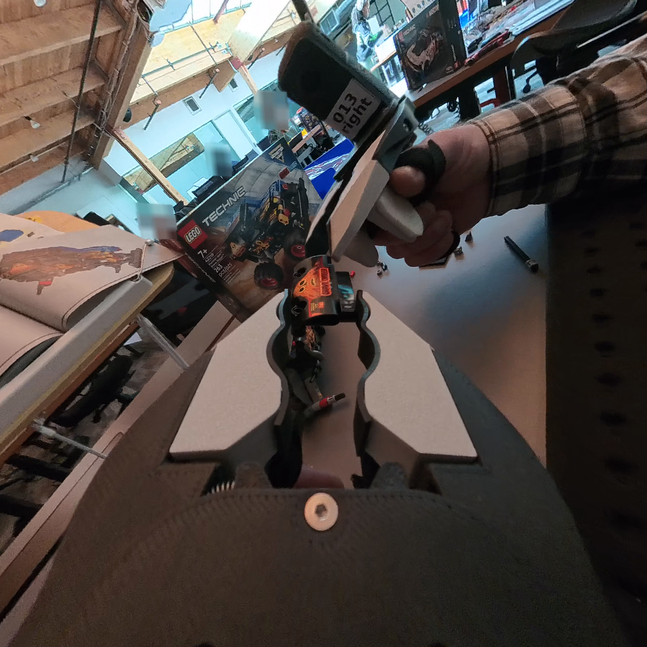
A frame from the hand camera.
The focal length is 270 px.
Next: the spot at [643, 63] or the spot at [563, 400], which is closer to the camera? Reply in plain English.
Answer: The spot at [563, 400], I think.
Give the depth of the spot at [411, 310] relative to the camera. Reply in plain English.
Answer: Depth: 0.285 metres.
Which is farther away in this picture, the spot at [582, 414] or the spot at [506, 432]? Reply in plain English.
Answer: Farther: the spot at [582, 414]
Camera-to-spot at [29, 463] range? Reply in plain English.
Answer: The spot at [29, 463] sits about 1.405 metres away.
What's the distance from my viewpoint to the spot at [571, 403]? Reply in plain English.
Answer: I'd say 0.145 metres.
